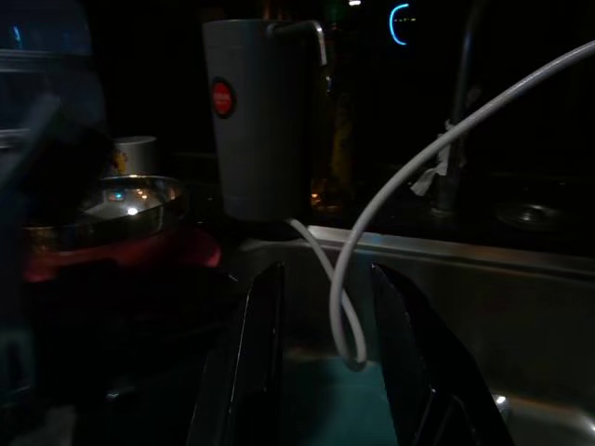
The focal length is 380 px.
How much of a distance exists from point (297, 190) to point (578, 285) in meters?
0.339

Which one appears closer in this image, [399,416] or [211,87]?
[399,416]

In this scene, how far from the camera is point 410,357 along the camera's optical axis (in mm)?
76

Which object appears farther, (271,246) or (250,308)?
(271,246)

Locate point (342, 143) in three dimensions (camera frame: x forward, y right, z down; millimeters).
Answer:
(494, 58, -95)

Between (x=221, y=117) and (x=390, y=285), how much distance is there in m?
0.404

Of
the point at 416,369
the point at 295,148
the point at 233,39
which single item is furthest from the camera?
the point at 295,148

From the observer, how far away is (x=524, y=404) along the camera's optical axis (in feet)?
1.517

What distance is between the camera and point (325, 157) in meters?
0.497

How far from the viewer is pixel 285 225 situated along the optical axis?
1.719ft

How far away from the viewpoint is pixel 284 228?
0.521 m

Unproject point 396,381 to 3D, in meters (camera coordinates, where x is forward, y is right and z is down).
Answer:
(0.082, 0.021, 0.036)

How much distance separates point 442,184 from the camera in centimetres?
47.0

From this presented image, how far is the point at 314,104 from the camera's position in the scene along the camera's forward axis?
1.564ft

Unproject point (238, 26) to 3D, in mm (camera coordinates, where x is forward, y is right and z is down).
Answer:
(408, -64, -205)

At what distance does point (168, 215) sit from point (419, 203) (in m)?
0.352

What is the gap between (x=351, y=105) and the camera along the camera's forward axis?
48.6cm

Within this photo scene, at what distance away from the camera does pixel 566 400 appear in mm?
446

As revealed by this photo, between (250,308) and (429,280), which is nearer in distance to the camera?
(250,308)

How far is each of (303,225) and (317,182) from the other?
2.42 inches

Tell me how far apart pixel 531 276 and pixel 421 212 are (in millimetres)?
151

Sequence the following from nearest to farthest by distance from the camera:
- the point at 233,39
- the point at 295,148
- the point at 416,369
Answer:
the point at 416,369
the point at 233,39
the point at 295,148
